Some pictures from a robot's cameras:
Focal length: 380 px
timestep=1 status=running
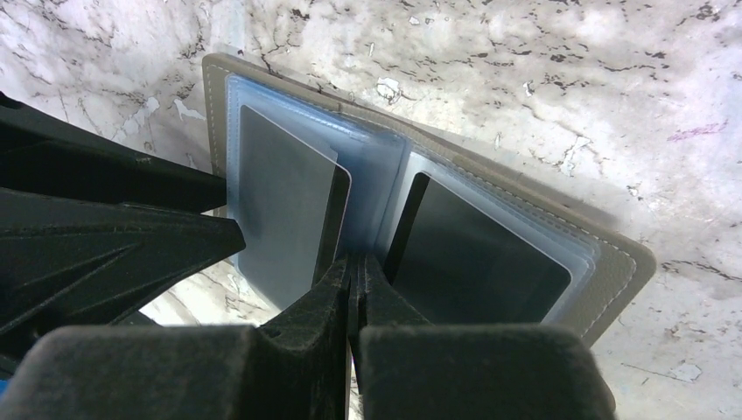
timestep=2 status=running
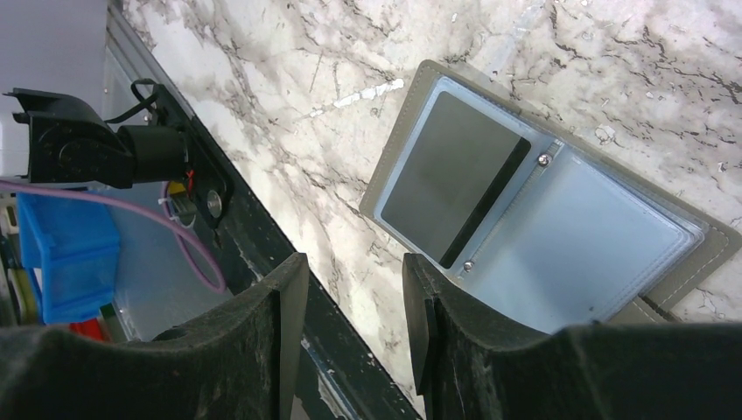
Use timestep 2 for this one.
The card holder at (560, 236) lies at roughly 171 millimetres from the camera.
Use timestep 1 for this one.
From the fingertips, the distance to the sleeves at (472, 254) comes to 47 millimetres.
